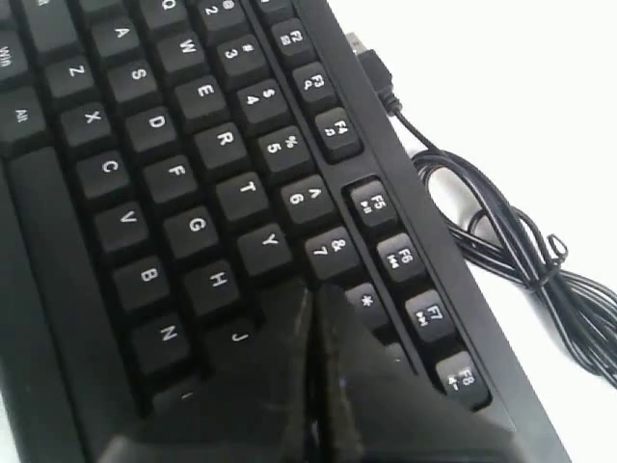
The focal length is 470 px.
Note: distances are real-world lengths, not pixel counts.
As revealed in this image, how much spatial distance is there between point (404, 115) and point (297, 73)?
1.96 inches

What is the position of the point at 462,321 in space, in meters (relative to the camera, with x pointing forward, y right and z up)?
(0.144, 0.046, -0.033)

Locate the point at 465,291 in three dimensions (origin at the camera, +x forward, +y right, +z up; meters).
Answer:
(0.147, 0.048, -0.024)

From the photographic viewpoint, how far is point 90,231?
14.8 cm

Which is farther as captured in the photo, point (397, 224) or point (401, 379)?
point (397, 224)

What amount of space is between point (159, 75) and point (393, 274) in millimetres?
104

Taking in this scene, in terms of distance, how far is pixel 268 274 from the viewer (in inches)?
5.68

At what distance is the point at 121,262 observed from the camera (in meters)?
0.145

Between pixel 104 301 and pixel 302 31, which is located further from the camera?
pixel 302 31

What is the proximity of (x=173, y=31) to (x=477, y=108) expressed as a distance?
120mm

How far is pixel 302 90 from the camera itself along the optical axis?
162 mm

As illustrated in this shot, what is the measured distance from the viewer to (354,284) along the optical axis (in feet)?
0.477

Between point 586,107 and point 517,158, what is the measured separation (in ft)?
0.128

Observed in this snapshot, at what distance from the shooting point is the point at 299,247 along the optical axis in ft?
0.486

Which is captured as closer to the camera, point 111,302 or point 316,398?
point 316,398

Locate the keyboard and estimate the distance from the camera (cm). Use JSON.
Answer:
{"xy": [174, 174], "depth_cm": 15.2}

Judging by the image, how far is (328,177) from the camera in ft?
0.514

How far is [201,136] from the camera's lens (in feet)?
0.512
